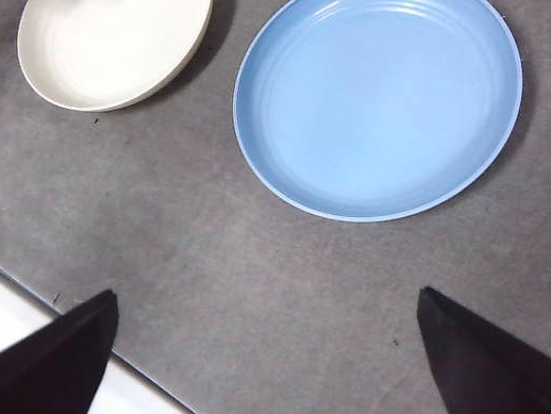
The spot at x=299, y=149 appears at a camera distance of 36.1 centimetres.
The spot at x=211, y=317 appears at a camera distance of 34.9 centimetres.
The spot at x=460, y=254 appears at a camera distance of 31.5 centimetres.
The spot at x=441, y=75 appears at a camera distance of 34.6 centimetres.
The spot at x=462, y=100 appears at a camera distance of 33.7 centimetres.
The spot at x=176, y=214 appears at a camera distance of 38.1 centimetres.
